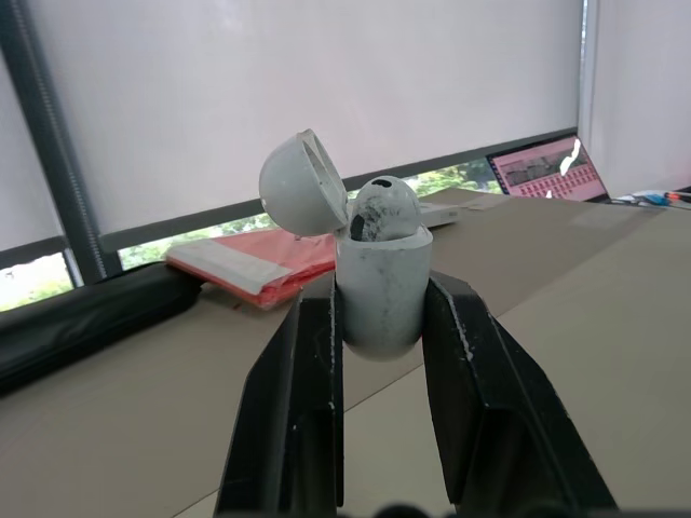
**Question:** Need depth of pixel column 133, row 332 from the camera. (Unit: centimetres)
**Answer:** 39.3 centimetres

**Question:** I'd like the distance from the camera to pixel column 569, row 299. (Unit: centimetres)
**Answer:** 36.2 centimetres

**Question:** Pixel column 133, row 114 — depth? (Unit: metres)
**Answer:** 0.650 metres

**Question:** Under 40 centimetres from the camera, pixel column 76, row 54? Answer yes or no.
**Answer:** no

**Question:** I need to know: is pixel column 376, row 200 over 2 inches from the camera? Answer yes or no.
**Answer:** yes

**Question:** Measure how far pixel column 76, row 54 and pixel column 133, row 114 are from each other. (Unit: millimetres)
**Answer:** 103 millimetres

